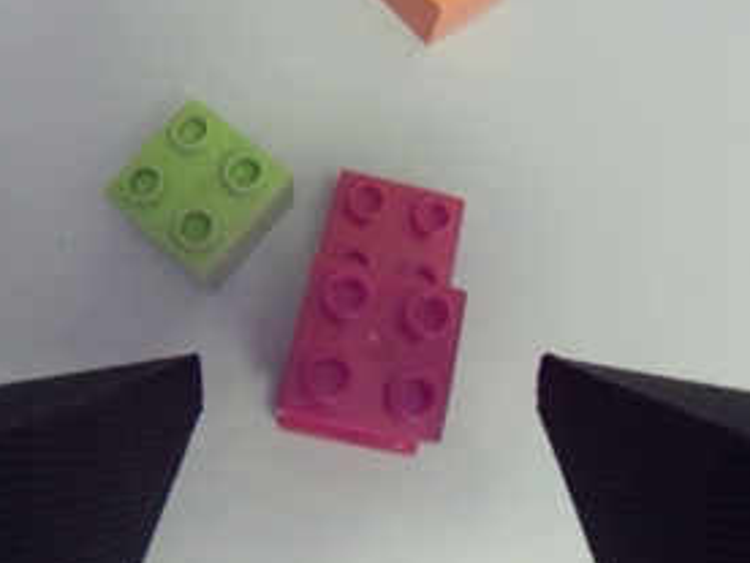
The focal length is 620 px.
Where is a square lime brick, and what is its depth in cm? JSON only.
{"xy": [199, 189], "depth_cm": 13.3}
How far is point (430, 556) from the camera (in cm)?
13.3
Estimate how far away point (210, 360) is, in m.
0.14
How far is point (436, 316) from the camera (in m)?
0.12
